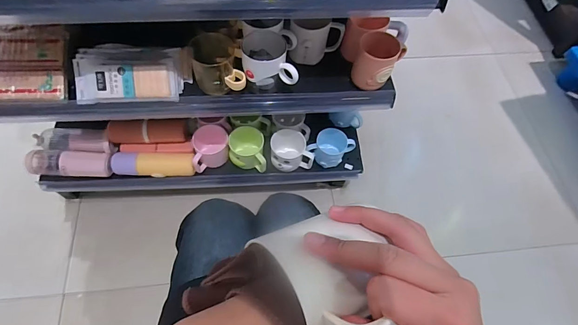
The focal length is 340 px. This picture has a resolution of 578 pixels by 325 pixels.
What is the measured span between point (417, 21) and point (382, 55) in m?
0.948

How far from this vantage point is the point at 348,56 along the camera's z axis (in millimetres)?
760

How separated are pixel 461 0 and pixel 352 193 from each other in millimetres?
1079

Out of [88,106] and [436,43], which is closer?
[88,106]

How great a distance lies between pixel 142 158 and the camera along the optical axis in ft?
2.849

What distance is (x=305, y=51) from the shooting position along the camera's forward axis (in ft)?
2.360

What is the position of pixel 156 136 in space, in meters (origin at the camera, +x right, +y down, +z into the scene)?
(-0.356, -0.069, 0.886)

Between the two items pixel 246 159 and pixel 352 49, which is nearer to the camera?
pixel 352 49

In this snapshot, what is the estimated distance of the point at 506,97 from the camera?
53.34 inches

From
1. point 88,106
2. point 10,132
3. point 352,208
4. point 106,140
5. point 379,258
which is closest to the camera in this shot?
point 379,258

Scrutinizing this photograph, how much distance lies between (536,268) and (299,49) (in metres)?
1.179

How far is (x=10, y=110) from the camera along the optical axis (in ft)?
2.219

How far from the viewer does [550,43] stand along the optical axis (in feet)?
4.951

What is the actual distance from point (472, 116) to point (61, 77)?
4.678ft

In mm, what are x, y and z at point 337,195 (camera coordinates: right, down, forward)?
(161, 109, 1122)

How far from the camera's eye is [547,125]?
1306 millimetres

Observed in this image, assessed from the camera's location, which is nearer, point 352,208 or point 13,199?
point 352,208

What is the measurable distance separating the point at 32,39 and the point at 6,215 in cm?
80.7

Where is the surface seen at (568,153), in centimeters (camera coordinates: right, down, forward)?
(101.5, -3.3, 126.7)

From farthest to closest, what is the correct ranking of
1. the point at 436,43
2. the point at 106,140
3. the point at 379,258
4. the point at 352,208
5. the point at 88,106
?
the point at 436,43, the point at 106,140, the point at 88,106, the point at 352,208, the point at 379,258

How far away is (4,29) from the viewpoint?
68.2cm

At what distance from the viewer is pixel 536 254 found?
1.234m

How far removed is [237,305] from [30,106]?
72.2cm
